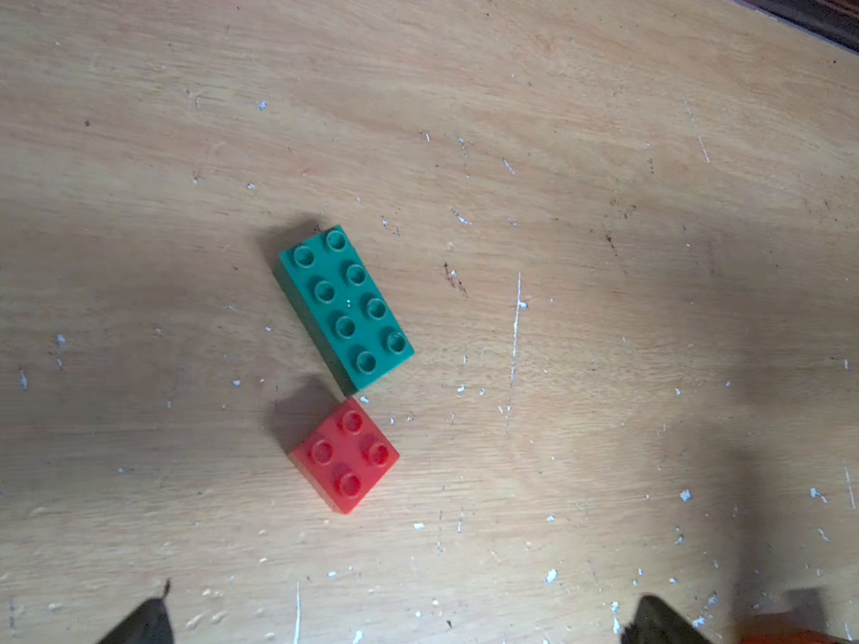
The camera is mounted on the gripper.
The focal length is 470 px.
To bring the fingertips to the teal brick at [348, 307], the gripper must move 0.7 inches to the left, 0.5 inches up and 5.0 inches forward.
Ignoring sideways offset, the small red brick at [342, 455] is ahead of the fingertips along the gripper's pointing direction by 3.5 inches.
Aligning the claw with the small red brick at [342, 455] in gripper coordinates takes 0.7 inches to the left and 1.3 inches down.
